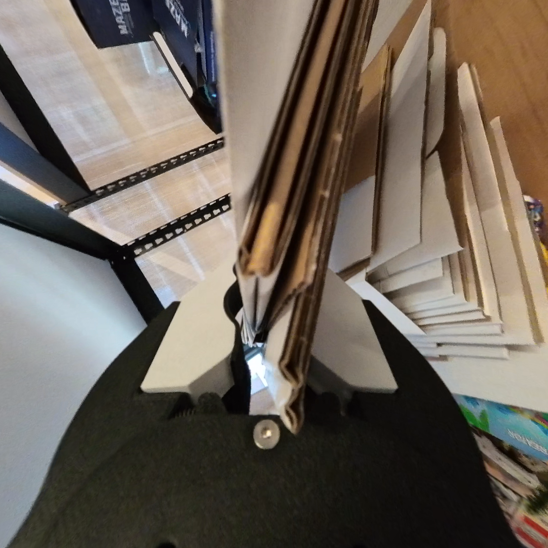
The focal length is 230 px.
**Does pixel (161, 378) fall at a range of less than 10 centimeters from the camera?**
yep

